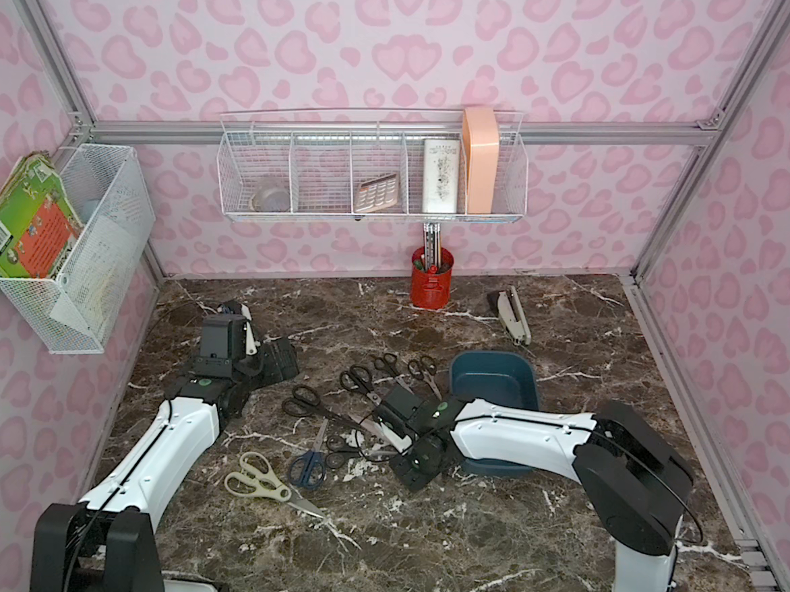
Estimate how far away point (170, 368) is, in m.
1.068
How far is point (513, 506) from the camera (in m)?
0.878
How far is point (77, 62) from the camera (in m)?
0.881
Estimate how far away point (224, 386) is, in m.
0.630
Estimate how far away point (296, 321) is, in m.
1.154
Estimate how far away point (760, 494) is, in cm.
90.7
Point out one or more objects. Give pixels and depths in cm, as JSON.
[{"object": "white paper in basket", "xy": [92, 289], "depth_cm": 84.0}, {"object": "green red booklet", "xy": [29, 229], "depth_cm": 73.3}, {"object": "white wire shelf basket", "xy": [419, 165], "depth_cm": 95.7}, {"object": "tape roll on shelf", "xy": [270, 198], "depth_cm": 94.4}, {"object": "small calculator", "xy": [382, 193], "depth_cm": 95.2}, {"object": "cream handled scissors", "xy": [257, 480], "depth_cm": 90.2}]
